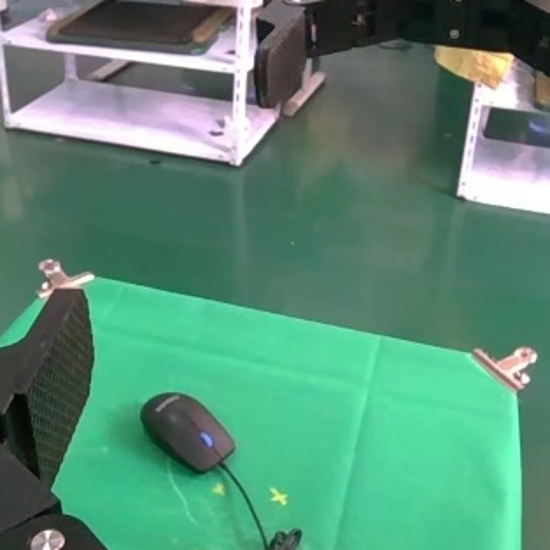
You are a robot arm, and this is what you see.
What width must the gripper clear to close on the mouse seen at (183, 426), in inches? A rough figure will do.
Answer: About 2 in across.
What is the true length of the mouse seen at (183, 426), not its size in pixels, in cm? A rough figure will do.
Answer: About 9 cm, I think.
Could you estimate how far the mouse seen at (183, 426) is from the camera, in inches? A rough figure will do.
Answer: Somewhere near 29 in.
